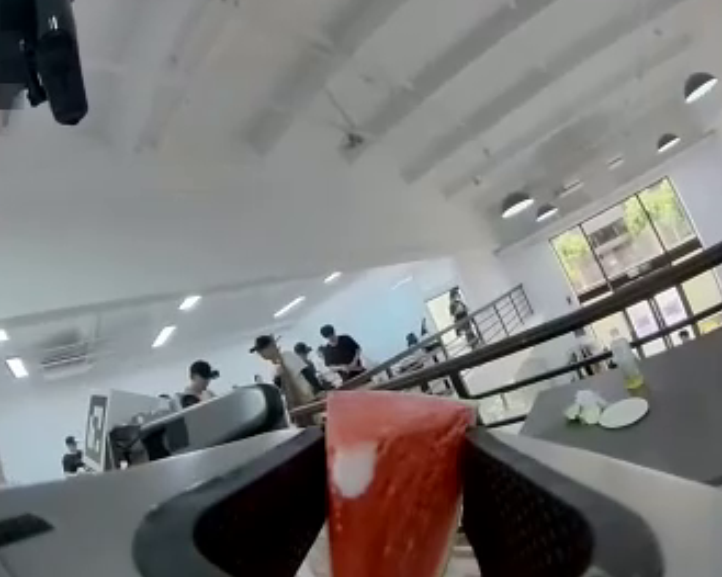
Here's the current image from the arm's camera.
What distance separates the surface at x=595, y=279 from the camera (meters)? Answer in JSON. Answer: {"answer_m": 6.65}
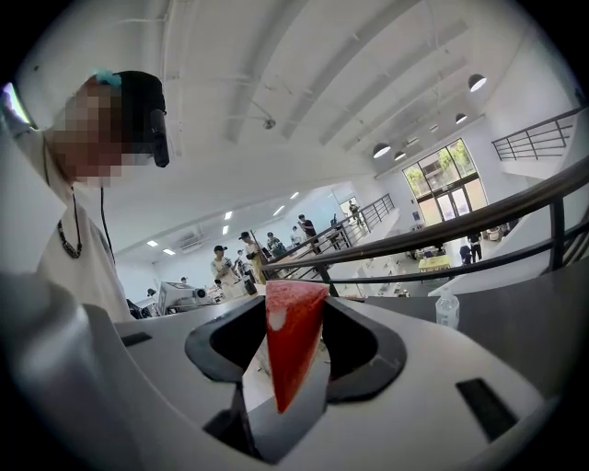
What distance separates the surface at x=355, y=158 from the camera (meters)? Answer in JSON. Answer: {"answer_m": 5.31}
